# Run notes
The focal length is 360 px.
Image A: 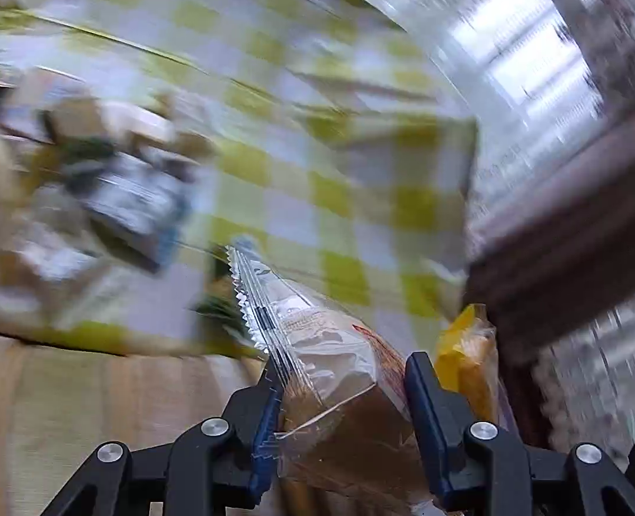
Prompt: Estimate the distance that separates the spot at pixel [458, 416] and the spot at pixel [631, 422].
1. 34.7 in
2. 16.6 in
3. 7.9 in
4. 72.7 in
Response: 4

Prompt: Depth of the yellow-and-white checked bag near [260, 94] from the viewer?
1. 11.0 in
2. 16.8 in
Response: 2

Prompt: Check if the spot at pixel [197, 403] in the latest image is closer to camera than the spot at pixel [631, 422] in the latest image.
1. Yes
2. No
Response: 1

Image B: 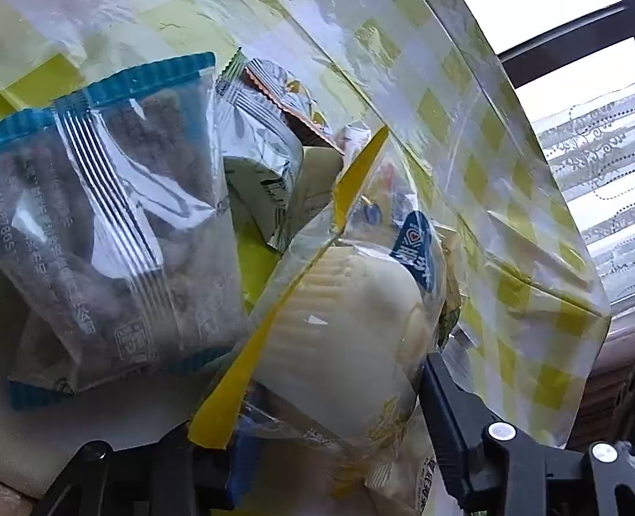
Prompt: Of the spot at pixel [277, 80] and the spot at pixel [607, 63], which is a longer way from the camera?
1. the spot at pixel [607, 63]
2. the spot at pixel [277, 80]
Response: 1

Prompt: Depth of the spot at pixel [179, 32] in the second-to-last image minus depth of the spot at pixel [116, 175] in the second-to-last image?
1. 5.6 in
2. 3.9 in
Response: 1

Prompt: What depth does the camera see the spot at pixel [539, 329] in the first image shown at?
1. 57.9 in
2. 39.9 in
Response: 1

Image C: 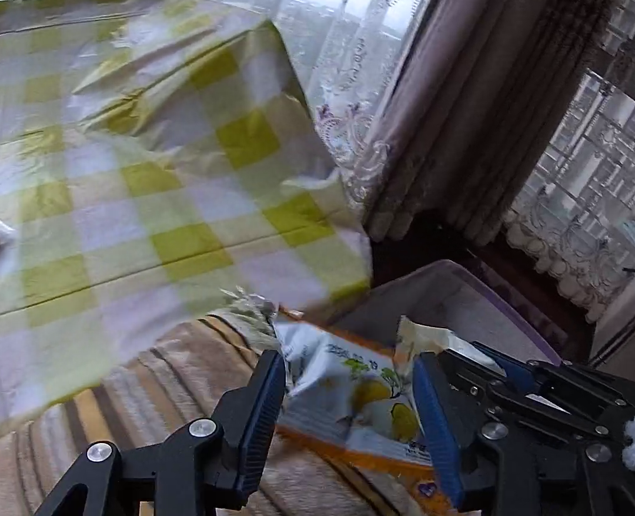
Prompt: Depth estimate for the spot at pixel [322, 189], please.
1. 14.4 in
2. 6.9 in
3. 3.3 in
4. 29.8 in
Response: 1

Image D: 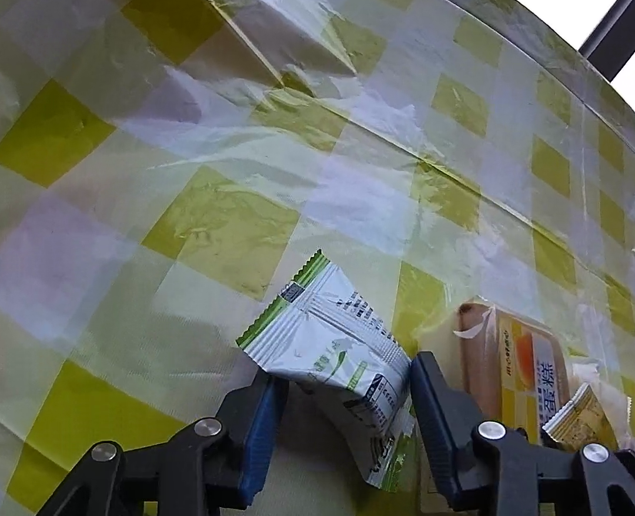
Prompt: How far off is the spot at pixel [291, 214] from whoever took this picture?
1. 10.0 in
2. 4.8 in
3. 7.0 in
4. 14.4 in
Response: 3

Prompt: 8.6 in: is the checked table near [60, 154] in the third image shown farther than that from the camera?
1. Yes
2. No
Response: 1

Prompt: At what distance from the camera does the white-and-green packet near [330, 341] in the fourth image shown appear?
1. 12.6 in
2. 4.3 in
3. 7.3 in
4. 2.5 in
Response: 2

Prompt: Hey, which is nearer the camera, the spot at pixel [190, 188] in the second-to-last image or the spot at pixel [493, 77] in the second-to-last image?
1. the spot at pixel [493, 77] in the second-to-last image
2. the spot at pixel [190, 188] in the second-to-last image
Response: 2

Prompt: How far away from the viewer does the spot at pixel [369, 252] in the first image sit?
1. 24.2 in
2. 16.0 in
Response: 2

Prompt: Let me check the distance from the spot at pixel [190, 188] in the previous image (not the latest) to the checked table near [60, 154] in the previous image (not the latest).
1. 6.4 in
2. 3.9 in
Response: 1

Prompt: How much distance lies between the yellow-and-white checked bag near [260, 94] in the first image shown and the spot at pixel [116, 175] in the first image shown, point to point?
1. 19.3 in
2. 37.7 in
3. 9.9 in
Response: 3

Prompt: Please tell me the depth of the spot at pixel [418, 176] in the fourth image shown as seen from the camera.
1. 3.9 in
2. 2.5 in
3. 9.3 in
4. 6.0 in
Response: 3

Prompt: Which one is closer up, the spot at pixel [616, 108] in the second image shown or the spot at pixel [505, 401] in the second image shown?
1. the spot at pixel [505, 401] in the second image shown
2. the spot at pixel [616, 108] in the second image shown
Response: 1

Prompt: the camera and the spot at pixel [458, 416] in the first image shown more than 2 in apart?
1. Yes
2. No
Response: 1

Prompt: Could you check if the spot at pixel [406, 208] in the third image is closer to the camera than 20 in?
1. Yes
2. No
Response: 2

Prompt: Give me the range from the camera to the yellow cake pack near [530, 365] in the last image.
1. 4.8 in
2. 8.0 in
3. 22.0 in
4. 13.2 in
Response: 1

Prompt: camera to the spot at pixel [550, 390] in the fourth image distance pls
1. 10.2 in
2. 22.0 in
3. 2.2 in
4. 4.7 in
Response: 4

